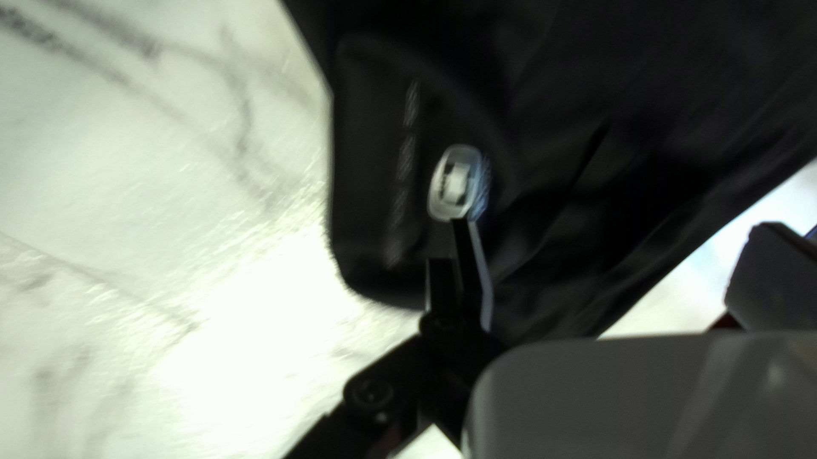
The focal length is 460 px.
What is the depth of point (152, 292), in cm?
28.3
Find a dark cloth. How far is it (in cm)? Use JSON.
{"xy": [574, 127], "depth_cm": 33.6}
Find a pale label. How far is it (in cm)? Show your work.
Position in the image: (456, 182)
Opposite edges: (451, 205), (460, 162)
Apparent span = sqrt((460 - 451)**2 + (205 - 162)**2) = 44 px
Real span ~ 2.5 cm
Distance = focal length * real span / apparent span = 460 * 2.5 / 44 = 26.1 cm
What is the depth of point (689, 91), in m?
0.360
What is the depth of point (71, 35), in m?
0.215
